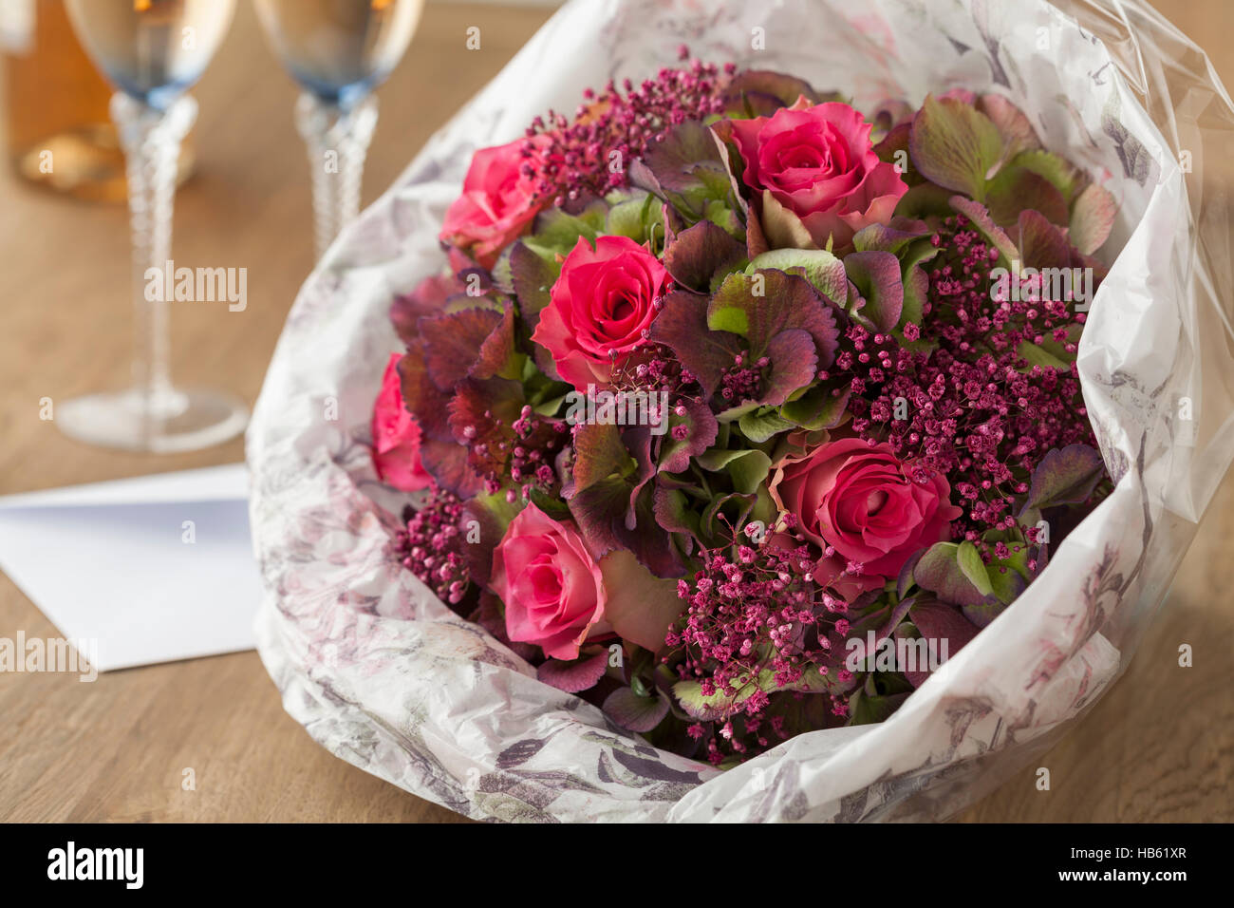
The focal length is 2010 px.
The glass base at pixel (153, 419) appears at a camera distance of 29.1 inches.
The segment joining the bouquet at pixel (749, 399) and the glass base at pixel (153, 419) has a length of 12.4 inches.
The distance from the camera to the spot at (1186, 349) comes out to 19.5 inches.
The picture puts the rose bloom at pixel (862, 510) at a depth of 19.3 inches.
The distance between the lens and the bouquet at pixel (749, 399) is 19.7 inches.
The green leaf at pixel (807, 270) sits 19.9 inches from the camera.
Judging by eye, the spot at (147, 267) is 29.2 inches from the camera.
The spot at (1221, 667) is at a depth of 23.8 inches.
